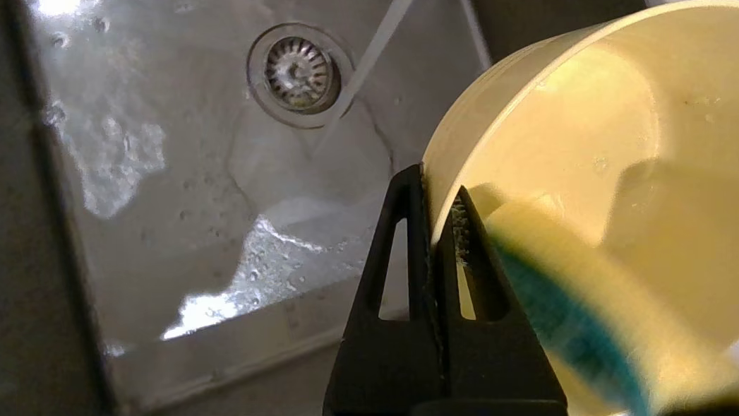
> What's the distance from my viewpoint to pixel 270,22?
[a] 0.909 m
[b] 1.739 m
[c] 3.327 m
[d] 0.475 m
d
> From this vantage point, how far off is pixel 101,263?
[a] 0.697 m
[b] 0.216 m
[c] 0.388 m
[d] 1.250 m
c
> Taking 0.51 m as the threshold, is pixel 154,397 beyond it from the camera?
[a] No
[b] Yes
a
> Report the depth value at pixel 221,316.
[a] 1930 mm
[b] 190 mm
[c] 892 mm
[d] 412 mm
d
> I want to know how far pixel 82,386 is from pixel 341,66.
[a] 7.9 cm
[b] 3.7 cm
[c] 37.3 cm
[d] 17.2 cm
c
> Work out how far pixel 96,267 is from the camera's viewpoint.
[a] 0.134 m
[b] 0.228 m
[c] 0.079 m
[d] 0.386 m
d
